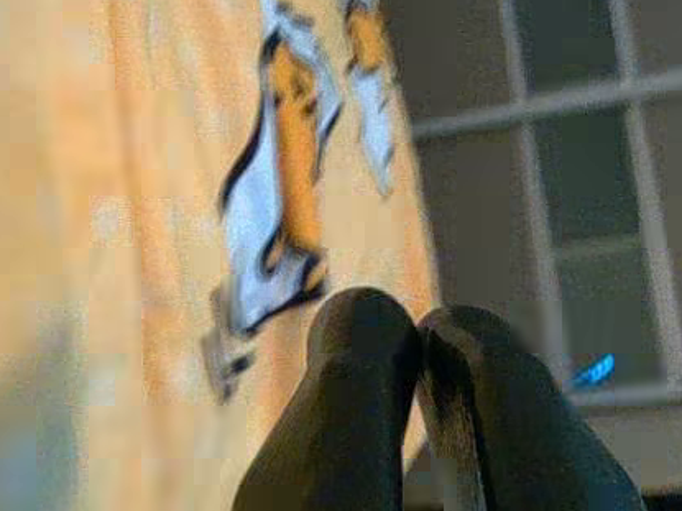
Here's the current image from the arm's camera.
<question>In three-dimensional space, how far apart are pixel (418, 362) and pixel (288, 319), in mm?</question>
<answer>I'd say 190 millimeters.</answer>
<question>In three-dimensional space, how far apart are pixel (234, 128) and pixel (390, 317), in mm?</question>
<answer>I'd say 169 millimeters.</answer>
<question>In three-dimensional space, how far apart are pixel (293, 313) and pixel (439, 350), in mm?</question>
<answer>I'd say 201 millimeters.</answer>
